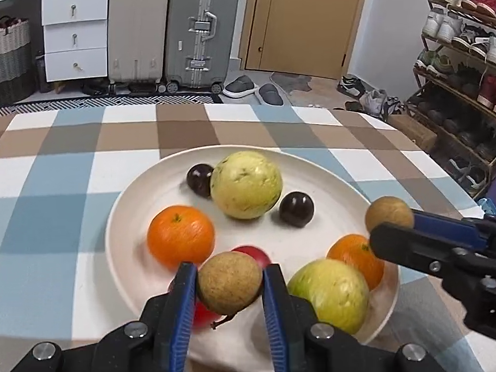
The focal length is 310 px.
Q1. Pushing it away from the image centre, which direction does the white plate at 338,184 go: right or left?
A1. right

Q2. Suppose the image is cut down the middle and the two halves trade places. Would the part of the white plate at 338,184 then sit in the right-hand half?
A2. no

